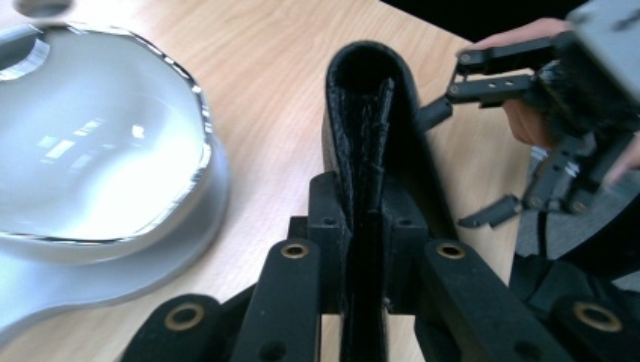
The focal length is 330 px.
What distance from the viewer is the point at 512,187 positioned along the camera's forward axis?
12.27 inches

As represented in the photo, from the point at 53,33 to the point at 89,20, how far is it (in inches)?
8.26

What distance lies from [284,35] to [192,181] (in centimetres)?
24.6

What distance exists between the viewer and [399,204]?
0.09 metres

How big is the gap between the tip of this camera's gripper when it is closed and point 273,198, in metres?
0.16

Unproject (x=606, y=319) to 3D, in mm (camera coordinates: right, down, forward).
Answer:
(49, 24, 56)

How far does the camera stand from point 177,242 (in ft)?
0.74

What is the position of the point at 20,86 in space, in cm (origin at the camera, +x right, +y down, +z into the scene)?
(-15.9, -5.0, 17.3)

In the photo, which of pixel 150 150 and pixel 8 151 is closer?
pixel 8 151

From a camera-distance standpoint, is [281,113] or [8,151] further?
[281,113]

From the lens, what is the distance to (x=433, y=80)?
0.37 m

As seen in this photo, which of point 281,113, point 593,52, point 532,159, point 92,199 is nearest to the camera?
point 593,52

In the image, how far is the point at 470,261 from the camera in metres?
0.07

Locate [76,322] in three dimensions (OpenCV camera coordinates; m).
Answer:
(-0.154, 0.089, 0.205)

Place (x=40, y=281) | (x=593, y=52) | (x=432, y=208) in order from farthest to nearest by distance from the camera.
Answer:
(x=40, y=281) > (x=593, y=52) > (x=432, y=208)

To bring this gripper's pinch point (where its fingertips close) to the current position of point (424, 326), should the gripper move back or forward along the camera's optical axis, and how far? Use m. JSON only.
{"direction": "back", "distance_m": 0.041}

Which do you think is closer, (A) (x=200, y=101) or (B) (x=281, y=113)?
(A) (x=200, y=101)

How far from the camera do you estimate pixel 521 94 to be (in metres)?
0.21

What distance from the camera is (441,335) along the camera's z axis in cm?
6.5

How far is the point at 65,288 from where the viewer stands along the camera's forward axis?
20.2 cm

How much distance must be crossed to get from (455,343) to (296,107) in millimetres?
281

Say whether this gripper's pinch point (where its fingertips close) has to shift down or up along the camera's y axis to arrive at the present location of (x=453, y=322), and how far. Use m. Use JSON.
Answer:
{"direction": "down", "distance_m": 0.017}

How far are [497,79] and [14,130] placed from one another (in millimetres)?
293

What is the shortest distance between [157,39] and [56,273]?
0.24 meters

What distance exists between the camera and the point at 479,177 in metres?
0.31

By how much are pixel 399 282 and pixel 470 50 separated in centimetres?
19.6

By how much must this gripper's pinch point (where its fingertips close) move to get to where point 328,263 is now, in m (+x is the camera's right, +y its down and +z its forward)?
(-0.008, 0.012, -0.034)
